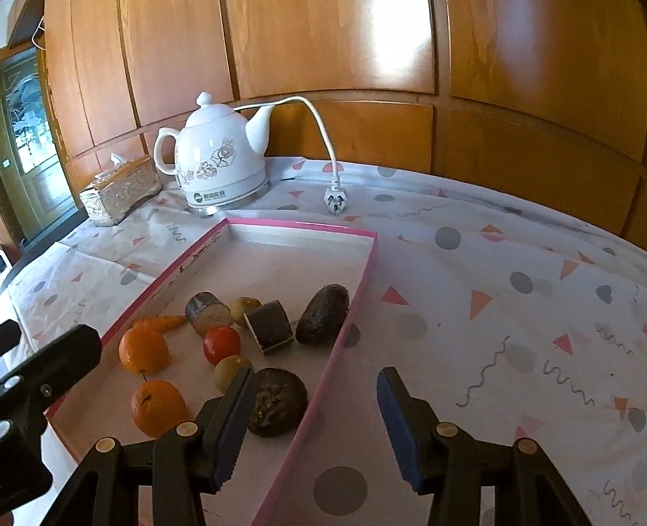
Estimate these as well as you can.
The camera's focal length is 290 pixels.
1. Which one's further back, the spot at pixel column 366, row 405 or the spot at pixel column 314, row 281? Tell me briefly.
Farther: the spot at pixel column 314, row 281
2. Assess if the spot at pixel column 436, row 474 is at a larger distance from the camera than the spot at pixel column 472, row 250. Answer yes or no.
no
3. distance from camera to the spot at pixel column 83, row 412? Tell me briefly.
About 154 mm.
